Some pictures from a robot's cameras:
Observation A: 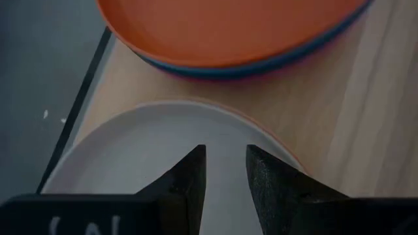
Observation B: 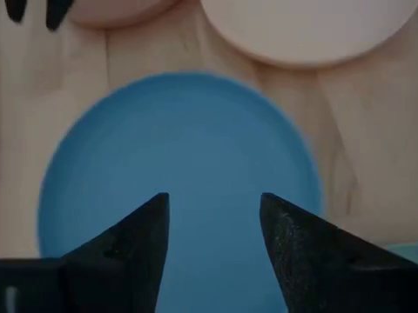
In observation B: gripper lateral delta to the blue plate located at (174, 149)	left: 1.1 inches
